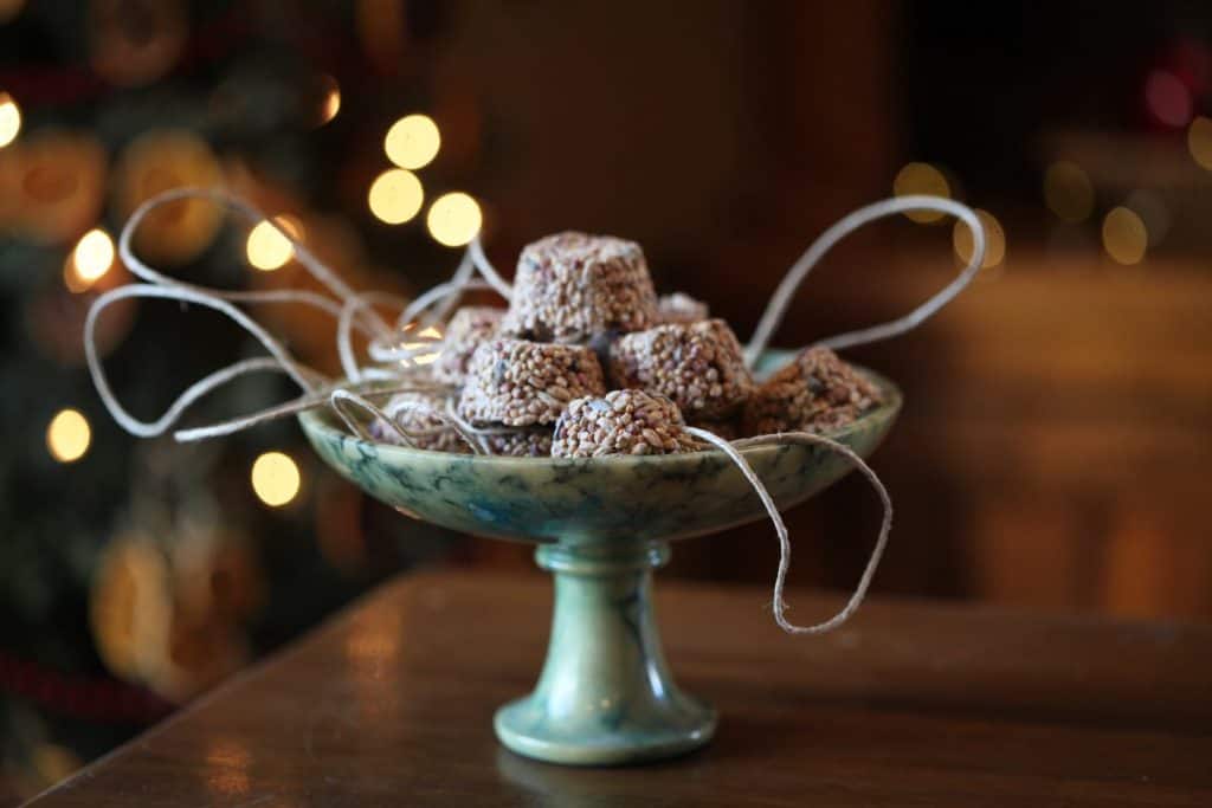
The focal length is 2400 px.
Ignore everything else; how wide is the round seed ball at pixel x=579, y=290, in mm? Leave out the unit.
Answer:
50
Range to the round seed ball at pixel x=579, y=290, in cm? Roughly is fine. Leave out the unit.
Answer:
86
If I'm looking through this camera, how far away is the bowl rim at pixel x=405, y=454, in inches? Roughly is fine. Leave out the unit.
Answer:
32
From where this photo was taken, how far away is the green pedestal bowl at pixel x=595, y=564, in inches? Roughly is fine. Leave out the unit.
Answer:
35
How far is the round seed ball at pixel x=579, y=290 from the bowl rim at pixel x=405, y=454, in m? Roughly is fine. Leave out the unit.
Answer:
0.09
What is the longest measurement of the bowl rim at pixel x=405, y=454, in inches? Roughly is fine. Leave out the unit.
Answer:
8
